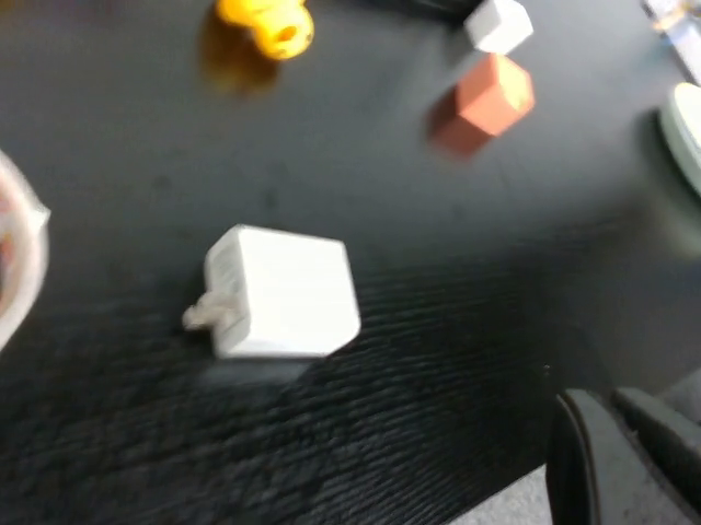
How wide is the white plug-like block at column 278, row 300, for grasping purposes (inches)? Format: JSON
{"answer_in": 2.4}
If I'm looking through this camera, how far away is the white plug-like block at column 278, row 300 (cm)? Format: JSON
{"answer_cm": 25.2}
